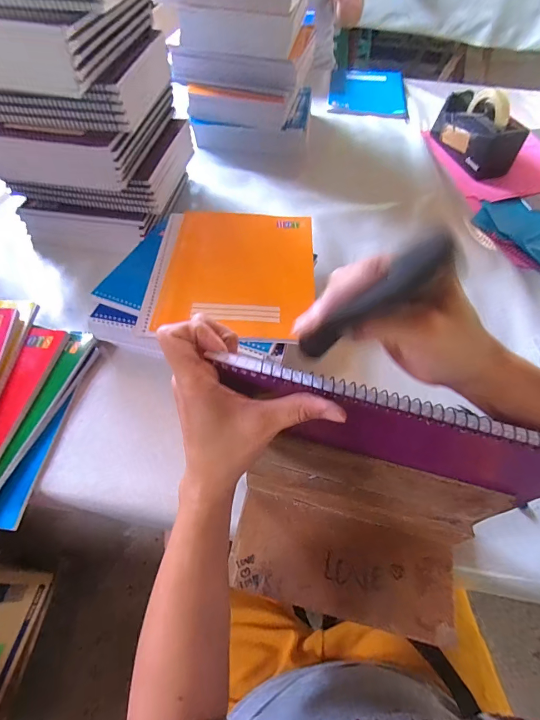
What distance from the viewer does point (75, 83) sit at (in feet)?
1.30

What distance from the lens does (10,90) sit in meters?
0.42

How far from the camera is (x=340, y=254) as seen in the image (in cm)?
62.0

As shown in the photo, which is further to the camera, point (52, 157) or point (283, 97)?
point (283, 97)

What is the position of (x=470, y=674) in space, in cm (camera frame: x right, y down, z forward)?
(23.8, 37.3, 42.4)

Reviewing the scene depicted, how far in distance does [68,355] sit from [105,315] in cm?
7.3

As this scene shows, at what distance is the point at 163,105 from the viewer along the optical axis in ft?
1.86

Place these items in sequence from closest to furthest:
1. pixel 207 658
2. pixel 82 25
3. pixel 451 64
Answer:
pixel 207 658
pixel 82 25
pixel 451 64

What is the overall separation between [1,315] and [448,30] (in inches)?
91.69

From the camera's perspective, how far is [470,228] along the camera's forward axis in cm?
63.4

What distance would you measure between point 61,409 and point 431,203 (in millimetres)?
708

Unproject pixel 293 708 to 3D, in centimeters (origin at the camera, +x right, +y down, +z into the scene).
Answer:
(2.3, 34.1, 34.9)

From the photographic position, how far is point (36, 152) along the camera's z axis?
456 mm

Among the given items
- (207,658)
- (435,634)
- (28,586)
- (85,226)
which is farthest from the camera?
(28,586)

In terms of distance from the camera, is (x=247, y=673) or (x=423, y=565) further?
(x=247, y=673)

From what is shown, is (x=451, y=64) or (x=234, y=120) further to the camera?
(x=451, y=64)

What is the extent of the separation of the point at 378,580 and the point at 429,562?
52 millimetres

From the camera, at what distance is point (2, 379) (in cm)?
42.1

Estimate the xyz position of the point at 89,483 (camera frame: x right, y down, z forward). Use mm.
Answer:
(-195, 133, 386)

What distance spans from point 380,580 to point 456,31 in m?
2.40

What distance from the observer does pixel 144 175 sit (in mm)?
534

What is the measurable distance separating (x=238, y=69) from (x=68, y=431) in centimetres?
69.2

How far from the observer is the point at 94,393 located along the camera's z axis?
45.0 cm
